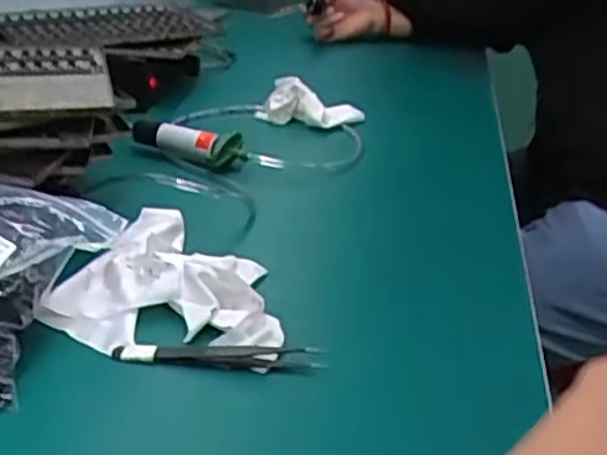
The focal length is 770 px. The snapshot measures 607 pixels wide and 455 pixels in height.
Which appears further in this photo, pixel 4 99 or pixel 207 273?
pixel 4 99

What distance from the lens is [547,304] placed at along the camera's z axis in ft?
2.979

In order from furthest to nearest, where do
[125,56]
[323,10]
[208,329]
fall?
1. [323,10]
2. [125,56]
3. [208,329]

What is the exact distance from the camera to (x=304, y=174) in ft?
2.391

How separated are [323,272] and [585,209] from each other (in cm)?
36.8

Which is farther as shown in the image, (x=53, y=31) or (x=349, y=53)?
(x=349, y=53)

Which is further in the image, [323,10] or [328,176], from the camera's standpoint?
[323,10]

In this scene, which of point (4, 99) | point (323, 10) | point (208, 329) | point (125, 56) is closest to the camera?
point (208, 329)

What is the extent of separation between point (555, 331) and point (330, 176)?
38.1cm

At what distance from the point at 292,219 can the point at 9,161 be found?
1.038 feet

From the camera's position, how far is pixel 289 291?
2.793ft

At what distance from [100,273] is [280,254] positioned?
31.8 centimetres

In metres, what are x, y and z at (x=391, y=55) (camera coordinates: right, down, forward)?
(0.135, -0.265, 1.188)

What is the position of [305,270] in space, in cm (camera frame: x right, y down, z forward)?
(0.3, 4.6, 83.7)

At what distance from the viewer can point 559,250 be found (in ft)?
3.050

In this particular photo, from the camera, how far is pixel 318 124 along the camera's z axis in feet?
2.711

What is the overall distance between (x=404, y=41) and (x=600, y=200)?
384 mm

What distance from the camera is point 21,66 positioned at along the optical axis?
25.01 inches

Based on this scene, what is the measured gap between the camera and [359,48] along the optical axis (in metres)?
1.200

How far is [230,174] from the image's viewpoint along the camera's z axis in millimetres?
730

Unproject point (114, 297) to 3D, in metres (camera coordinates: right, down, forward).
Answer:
(-0.124, 0.046, 0.511)

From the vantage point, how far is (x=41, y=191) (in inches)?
20.05

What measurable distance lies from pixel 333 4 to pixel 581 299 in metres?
0.539
